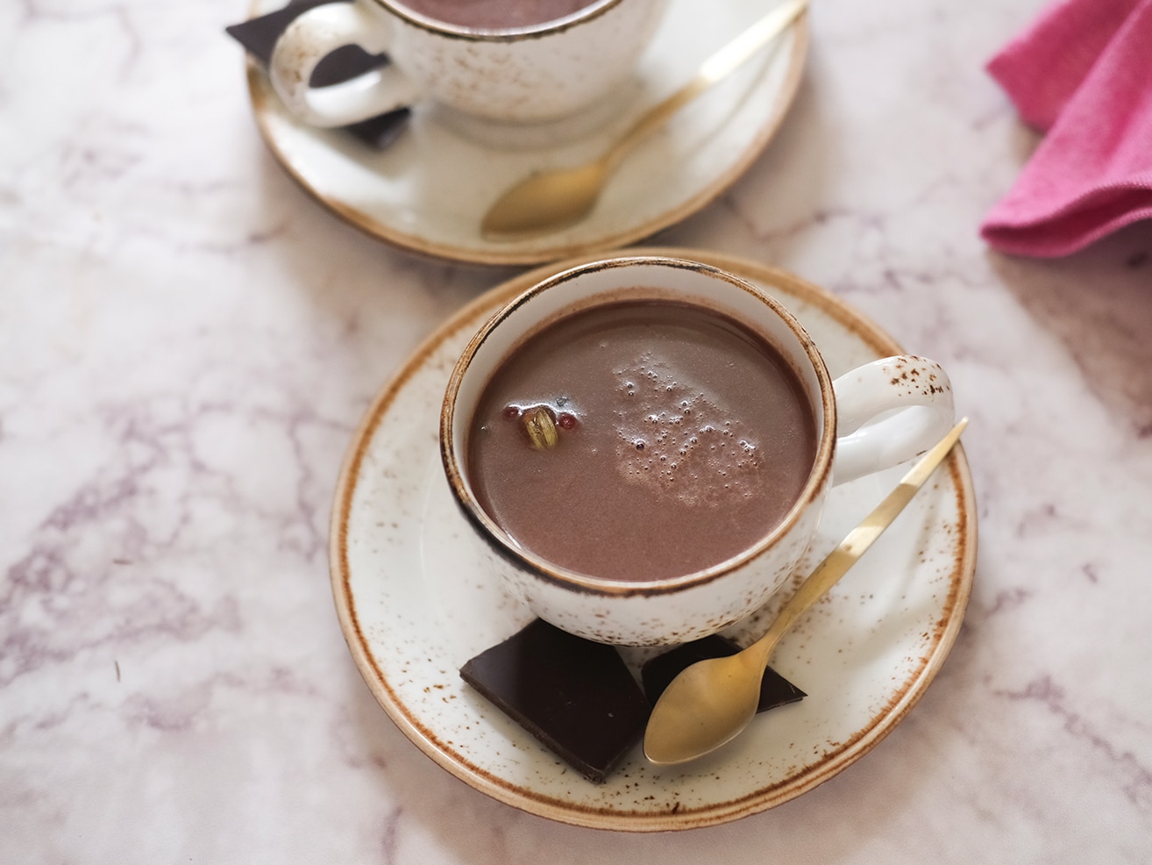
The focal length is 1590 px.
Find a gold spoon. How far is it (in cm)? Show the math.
Pixel: (739, 673)
Endpoints: (655, 762), (965, 418)
Span in the image = √((965 - 655)² + (762 - 418)²) = 463 px
Real span ≈ 10.8 cm
Depth = focal length · real span / span in the image = 1590 · 10.8 / 463 = 37.1 cm
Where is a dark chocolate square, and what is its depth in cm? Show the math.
Pixel: (565, 694)
Endpoints: (487, 649), (638, 739)
Span in the image = √((638 - 487)² + (739 - 649)²) = 176 px
Real span ≈ 4.1 cm
Depth = focal length · real span / span in the image = 1590 · 4.1 / 176 = 37.0 cm
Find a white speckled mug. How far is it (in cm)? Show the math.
Pixel: (749, 575)
Endpoints: (460, 504), (949, 395)
Span in the image = √((949 - 460)² + (504 - 395)²) = 501 px
Real span ≈ 11.4 cm
Depth = focal length · real span / span in the image = 1590 · 11.4 / 501 = 36.2 cm
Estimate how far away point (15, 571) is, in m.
0.43
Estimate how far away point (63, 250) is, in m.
0.48
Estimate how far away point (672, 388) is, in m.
0.38
